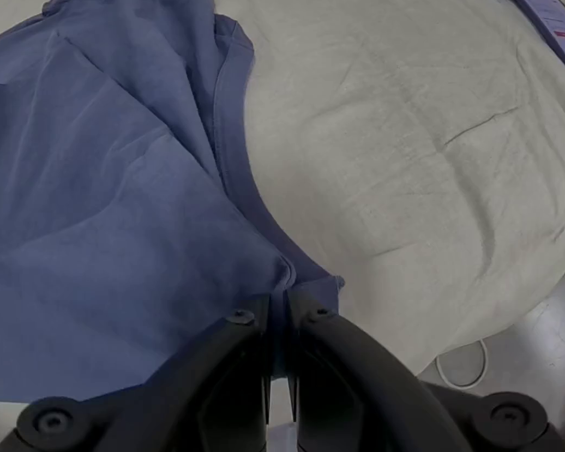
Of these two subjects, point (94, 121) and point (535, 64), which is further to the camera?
point (535, 64)

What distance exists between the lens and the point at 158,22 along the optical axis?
0.612 ft

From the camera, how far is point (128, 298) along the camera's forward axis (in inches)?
5.46

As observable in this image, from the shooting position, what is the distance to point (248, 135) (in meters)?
0.171

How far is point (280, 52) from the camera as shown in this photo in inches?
7.72

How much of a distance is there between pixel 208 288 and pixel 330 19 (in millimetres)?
218

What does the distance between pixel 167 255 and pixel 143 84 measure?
0.111 m

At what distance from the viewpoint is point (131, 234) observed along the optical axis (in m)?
0.144

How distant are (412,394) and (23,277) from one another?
18.9 cm

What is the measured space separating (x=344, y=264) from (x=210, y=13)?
0.644 ft

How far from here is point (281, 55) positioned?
19.4cm

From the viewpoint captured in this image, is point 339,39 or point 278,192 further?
point 339,39

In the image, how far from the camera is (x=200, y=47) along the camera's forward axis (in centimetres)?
17.8

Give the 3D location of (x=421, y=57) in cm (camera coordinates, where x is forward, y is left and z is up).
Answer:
(19.1, -10.5, 12.0)

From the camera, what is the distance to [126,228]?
14.5 cm

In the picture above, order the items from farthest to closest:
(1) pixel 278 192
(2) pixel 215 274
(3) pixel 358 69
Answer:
(3) pixel 358 69
(1) pixel 278 192
(2) pixel 215 274

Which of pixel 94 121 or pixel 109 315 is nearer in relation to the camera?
pixel 109 315

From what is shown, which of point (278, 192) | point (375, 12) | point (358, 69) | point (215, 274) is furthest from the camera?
point (375, 12)

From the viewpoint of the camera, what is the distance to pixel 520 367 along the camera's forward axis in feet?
1.654

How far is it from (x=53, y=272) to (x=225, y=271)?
3.86 inches

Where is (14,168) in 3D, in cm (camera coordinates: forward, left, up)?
(15.2, 17.6, 2.7)

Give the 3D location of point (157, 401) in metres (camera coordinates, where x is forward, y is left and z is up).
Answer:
(0.057, 0.026, -0.039)

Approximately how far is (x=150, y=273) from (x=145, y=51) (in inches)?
5.70
